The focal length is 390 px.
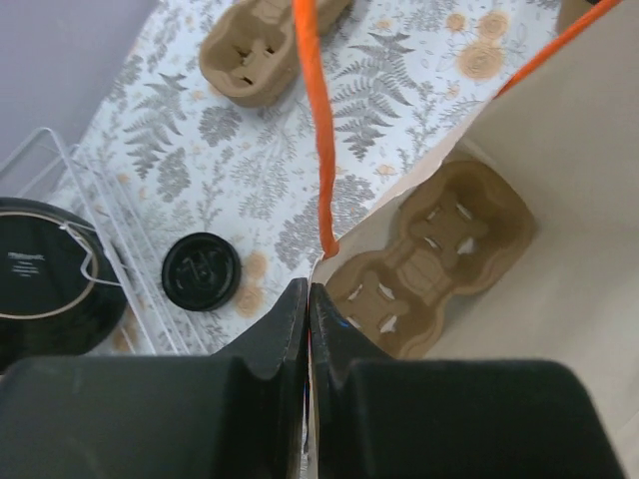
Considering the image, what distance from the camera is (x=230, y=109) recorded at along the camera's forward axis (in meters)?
0.50

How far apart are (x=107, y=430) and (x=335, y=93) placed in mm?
474

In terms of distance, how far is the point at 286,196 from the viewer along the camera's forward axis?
0.46 m

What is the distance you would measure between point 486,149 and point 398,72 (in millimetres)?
186

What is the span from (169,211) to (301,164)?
18.7 cm

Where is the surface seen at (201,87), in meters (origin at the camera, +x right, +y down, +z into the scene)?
(-0.149, -0.210, 0.524)

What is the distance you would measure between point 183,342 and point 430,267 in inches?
11.88

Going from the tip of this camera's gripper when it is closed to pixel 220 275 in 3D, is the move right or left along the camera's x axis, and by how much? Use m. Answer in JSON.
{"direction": "left", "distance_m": 0.103}

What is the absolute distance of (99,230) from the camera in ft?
1.33

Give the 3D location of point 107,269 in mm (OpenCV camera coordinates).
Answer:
(-243, 32, 463)

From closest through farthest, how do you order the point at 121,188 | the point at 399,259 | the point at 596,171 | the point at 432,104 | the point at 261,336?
the point at 261,336 → the point at 596,171 → the point at 399,259 → the point at 432,104 → the point at 121,188

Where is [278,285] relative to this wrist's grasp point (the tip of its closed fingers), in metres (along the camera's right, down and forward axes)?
(-0.037, 0.031, 0.297)

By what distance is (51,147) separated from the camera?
1.818ft

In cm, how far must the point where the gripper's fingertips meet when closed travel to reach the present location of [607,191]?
21.8

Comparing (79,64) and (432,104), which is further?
(79,64)

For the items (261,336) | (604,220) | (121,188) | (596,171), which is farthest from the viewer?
(121,188)

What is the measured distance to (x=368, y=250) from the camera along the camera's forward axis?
370 mm

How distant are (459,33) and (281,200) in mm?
271

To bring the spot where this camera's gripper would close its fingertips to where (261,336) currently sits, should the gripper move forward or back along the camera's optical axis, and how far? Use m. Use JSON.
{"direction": "back", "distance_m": 0.060}

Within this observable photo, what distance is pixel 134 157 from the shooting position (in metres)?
0.54

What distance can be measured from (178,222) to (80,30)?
11.61 inches

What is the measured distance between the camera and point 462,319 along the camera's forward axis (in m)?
0.36

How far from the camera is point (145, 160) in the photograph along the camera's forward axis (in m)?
0.54

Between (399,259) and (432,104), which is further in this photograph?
(432,104)

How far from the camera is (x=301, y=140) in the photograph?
46.6 cm

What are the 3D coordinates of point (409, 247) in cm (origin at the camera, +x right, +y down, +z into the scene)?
(9.3, 0.5, 37.0)

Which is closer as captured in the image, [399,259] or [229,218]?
[399,259]
